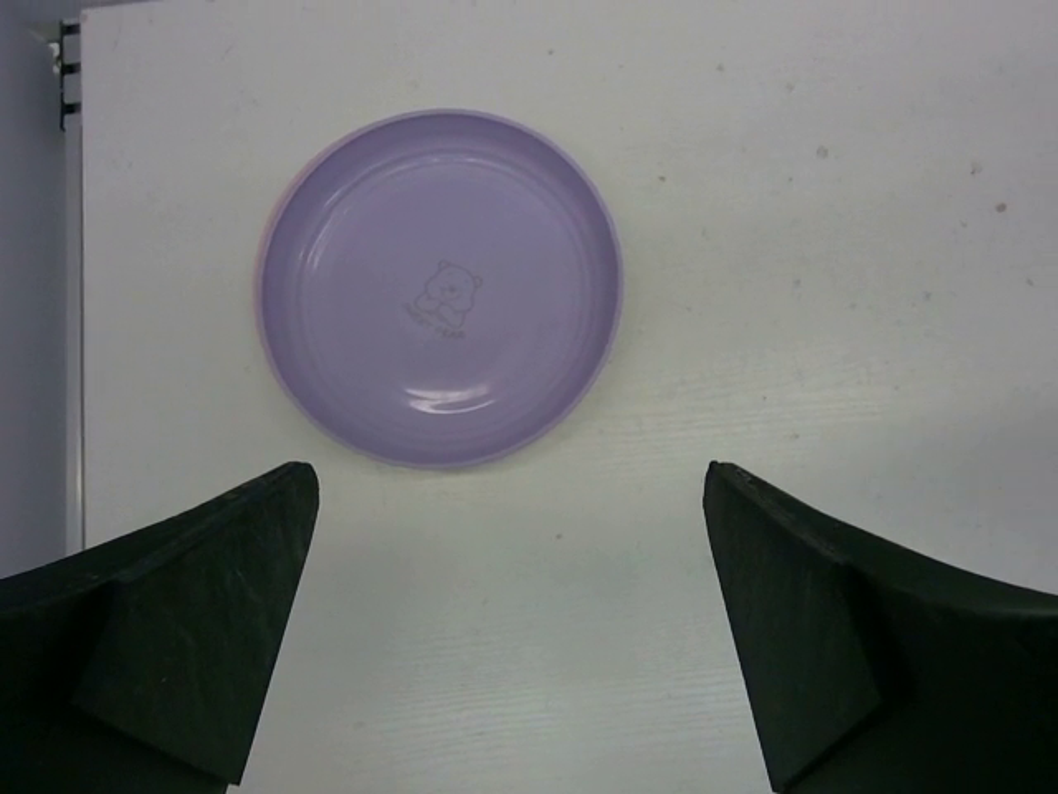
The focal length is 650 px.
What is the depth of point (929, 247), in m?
0.373
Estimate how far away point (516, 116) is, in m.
0.397
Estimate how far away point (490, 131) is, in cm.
37.2
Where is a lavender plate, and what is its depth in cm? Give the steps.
Pixel: (438, 282)
Edge pixels: (258, 289), (620, 289)
Apparent size = 620 - 258 = 362 px
Physical size: about 20.2 cm
Depth = focal length * physical size / apparent size = 650 * 20.2 / 362 = 36.3 cm
